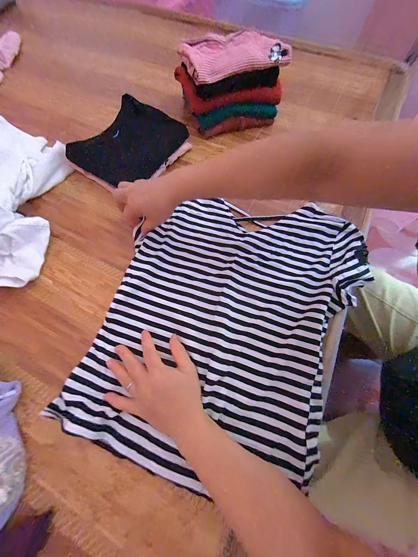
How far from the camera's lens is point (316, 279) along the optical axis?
0.344 metres

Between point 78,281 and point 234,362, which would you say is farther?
point 78,281

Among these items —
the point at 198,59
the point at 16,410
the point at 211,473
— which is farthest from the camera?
the point at 198,59

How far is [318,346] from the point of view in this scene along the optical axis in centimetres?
29.7

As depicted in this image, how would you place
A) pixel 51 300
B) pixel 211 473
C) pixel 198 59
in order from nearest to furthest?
1. pixel 211 473
2. pixel 51 300
3. pixel 198 59

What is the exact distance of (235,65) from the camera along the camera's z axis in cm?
40.6

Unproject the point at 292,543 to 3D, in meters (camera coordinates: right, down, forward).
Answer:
(0.085, 0.272, 0.200)

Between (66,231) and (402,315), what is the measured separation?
2.345ft

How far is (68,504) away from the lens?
24.9 centimetres

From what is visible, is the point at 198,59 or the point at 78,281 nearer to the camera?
the point at 78,281

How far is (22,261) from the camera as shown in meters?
0.356

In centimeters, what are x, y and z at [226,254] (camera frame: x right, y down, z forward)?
(3.3, -4.4, 36.6)

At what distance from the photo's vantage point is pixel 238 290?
339mm

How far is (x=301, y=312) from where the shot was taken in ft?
1.050

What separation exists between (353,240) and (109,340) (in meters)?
0.469

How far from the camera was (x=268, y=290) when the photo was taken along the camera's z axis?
1.119ft

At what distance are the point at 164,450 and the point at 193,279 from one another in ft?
0.817

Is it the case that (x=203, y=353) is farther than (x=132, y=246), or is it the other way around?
(x=132, y=246)

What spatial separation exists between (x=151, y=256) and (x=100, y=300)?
119mm

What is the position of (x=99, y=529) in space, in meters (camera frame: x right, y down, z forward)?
(-0.134, 0.308, 0.239)

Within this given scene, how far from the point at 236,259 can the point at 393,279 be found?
0.390m

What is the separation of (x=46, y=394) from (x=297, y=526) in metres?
0.359

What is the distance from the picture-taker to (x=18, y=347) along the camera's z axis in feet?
1.056
